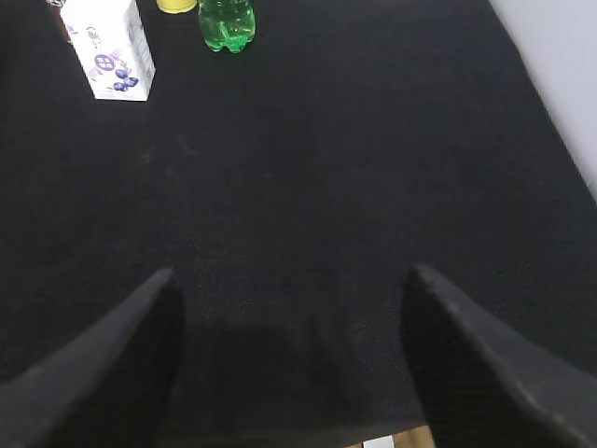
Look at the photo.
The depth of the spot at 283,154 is 436 mm.
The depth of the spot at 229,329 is 336 mm.
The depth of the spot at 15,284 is 353 mm.
